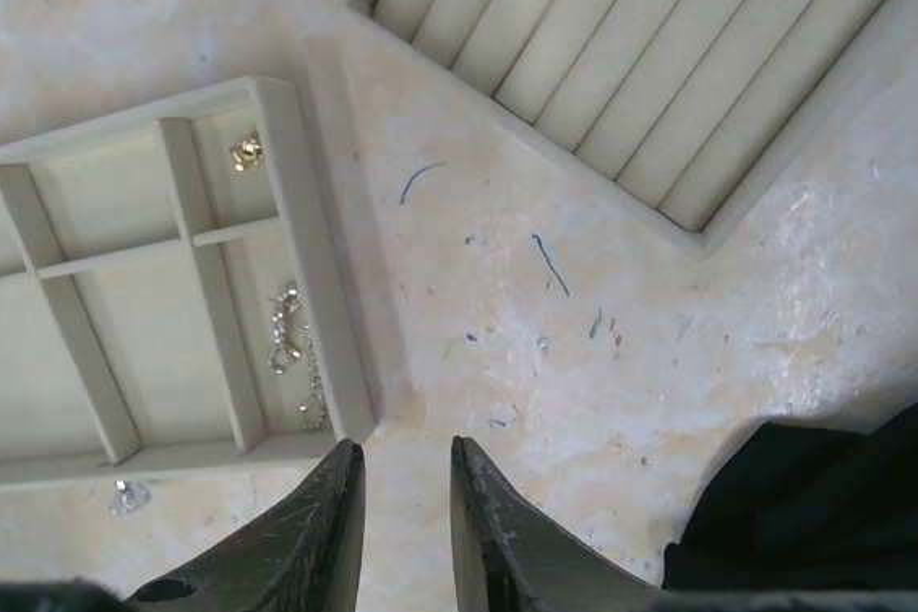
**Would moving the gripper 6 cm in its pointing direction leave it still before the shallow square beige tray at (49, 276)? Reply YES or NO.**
YES

